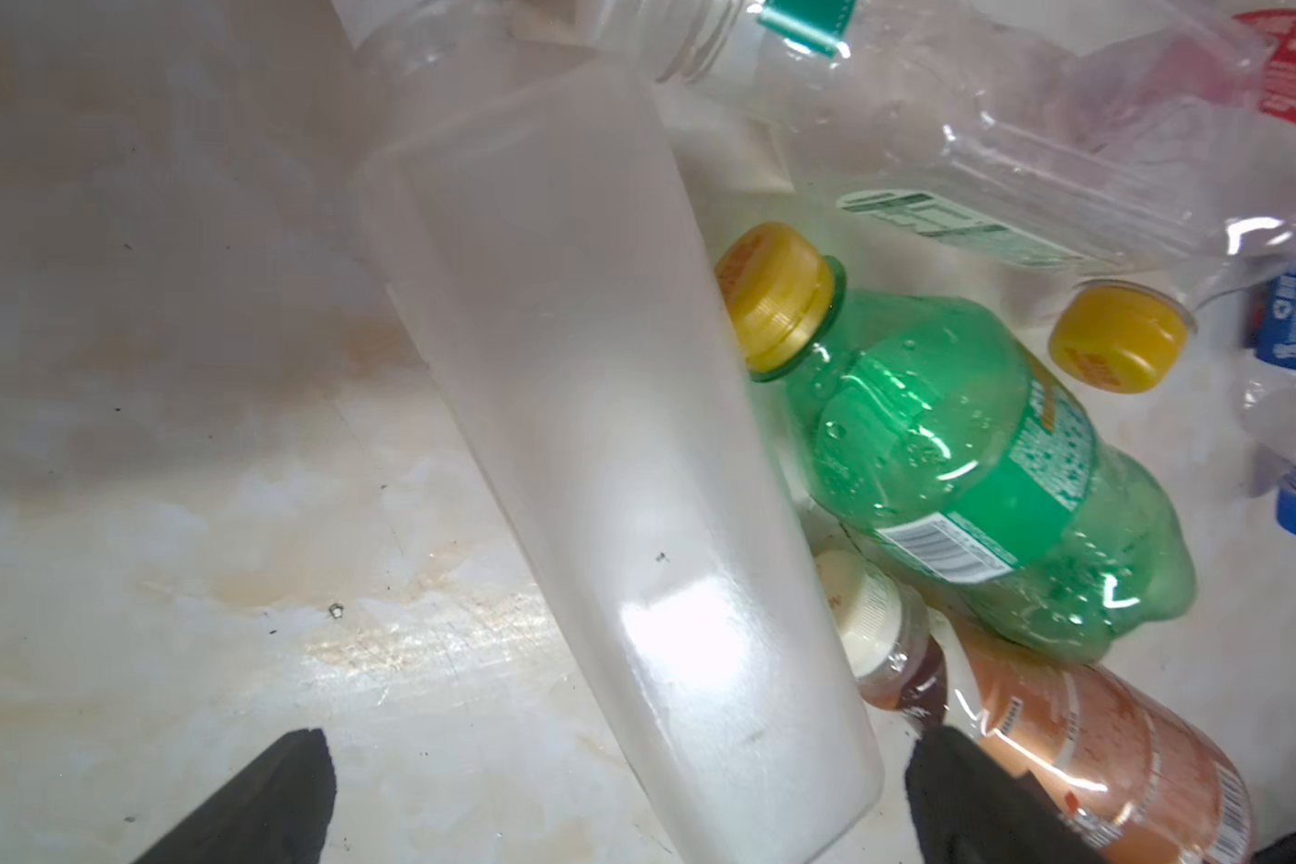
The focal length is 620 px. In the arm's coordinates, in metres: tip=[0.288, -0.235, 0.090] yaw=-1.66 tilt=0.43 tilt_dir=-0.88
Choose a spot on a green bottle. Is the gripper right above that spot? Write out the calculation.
Green bottle: at (957, 457)
Where the gripper would land: (516, 564)
Gap right in the picture ≈ 0.089 m
Gap up in the picture ≈ 0.035 m
Picture right, in the arm's axes = (cos(yaw), sin(yaw)) = (cos(-1.66), sin(-1.66)) = (-0.089, -0.996)
Picture up, in the arm's axes = (-sin(yaw), cos(yaw)) = (0.996, -0.089)
Move = gap right · picture right + gap up · picture up = 0.089 · (-0.089, -0.996) + 0.035 · (0.996, -0.089) = (0.027, -0.092) m
Target = tip + move = (0.288, -0.235) + (0.027, -0.092) = (0.315, -0.327) m
Distance to move = √(0.027² + (-0.092)²) = 0.096 m
Lined up (within 0.02 m)? 0.096 ≥ 0.02, so no
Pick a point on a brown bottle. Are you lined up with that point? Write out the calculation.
Brown bottle: at (1146, 790)
Where the gripper would land: (516, 564)
Gap right in the picture ≈ 0.180 m
Gap up in the picture ≈ -0.069 m
Picture right, in the arm's axes = (cos(yaw), sin(yaw)) = (cos(-1.66), sin(-1.66)) = (-0.089, -0.996)
Picture up, in the arm's axes = (-sin(yaw), cos(yaw)) = (0.996, -0.089)
Move = gap right · picture right + gap up · picture up = 0.180 · (-0.089, -0.996) + (-0.069) · (0.996, -0.089) = (-0.085, -0.173) m
Target = tip + move = (0.288, -0.235) + (-0.085, -0.173) = (0.203, -0.408) m
Distance to move = √((-0.085)² + (-0.173)²) = 0.193 m
Lined up (within 0.02 m)? 0.193 ≥ 0.02, so no
